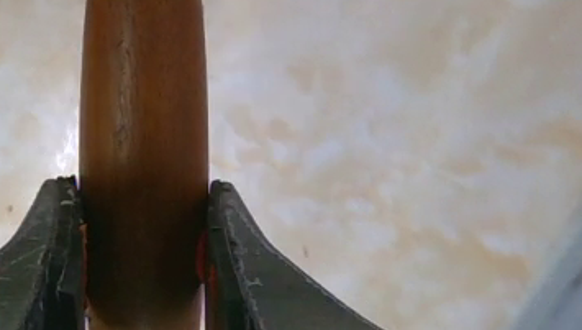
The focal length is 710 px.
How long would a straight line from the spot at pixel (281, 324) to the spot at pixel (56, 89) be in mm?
142 millimetres.

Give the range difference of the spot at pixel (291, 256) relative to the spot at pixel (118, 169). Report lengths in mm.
120 millimetres.

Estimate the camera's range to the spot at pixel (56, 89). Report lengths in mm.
199 millimetres.

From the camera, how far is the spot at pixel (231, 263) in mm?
99 millimetres.

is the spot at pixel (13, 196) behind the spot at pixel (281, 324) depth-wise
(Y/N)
Y.

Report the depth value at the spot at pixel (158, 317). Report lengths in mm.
135 millimetres.

